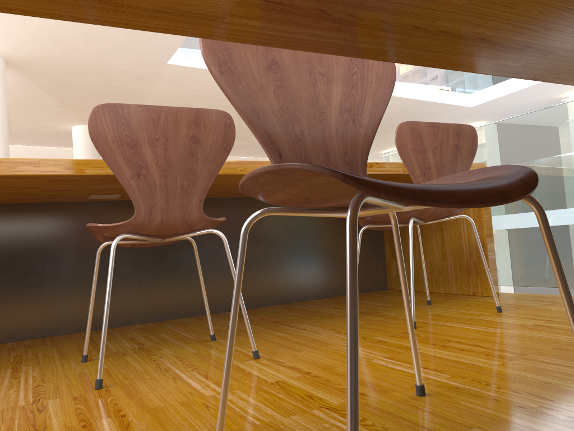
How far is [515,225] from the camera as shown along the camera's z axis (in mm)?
2256

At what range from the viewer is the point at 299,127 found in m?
0.84

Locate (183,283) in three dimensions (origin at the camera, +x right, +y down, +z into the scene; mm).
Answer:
(-486, 315, 2322)

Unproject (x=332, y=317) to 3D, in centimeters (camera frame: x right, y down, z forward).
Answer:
(18, 41, 198)

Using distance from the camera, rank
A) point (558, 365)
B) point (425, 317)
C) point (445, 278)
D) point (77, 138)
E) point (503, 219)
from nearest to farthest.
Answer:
1. point (558, 365)
2. point (425, 317)
3. point (503, 219)
4. point (445, 278)
5. point (77, 138)

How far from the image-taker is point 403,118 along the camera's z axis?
889 cm

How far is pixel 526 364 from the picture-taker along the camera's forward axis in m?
1.11

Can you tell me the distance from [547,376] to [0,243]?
6.44 ft

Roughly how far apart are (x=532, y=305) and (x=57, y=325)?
191 centimetres

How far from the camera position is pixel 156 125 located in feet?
4.23

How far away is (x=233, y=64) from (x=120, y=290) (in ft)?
5.37

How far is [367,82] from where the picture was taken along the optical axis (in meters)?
0.93

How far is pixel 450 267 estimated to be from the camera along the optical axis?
244cm

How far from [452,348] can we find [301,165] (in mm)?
963

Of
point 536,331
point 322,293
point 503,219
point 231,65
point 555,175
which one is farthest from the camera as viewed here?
point 322,293

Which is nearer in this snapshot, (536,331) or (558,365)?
(558,365)

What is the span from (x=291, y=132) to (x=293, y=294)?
72.2 inches

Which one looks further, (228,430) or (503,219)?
(503,219)

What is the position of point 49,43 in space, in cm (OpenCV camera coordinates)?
(-263, -190, 551)

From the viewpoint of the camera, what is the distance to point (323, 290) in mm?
2668

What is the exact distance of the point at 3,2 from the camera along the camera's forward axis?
1.55 feet

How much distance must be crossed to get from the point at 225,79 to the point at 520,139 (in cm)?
184

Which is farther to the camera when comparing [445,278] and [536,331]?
[445,278]
